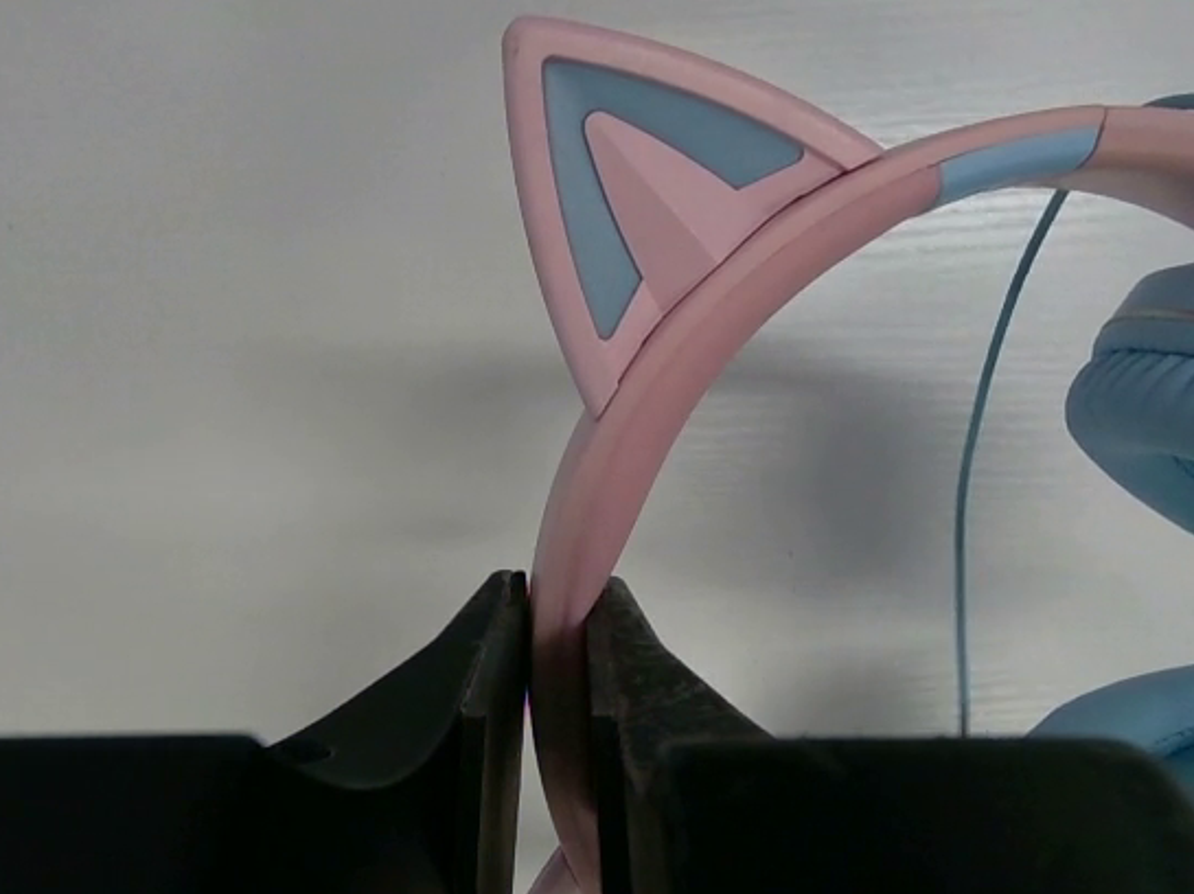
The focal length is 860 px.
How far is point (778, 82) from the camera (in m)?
0.258
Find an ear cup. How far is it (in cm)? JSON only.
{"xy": [1177, 406], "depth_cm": 13.2}
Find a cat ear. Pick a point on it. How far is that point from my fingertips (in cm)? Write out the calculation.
Where the fingertips would meet: pixel (557, 590), depth ≈ 14.9 cm
Cat ear: pixel (656, 154), depth ≈ 11.7 cm
Forward = object depth - fingertip depth = 11.7 - 14.9 = -3.2 cm
Right of the fingertips ≈ 1.5 cm
Down from the fingertips ≈ -6.3 cm
Distance = √(forward² + right² + down²) = √((-3.2)² + 1.5² + (-6.3)²) = 7.2 cm
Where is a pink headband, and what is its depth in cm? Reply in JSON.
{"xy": [724, 253], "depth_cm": 11.9}
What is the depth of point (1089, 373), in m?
0.147
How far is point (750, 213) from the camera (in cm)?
11.9
